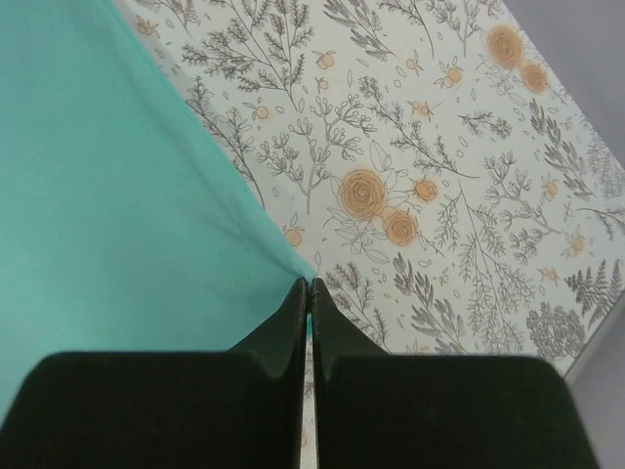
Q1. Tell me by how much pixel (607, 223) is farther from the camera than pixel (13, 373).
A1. 17.1 cm

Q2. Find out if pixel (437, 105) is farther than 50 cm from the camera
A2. Nope

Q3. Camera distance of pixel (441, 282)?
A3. 31.2 cm

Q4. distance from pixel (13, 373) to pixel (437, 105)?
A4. 34.3 cm

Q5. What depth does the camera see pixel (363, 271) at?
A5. 29.3 cm

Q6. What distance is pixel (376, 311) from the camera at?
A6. 29.4 cm

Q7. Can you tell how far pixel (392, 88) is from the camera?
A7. 31.2 cm

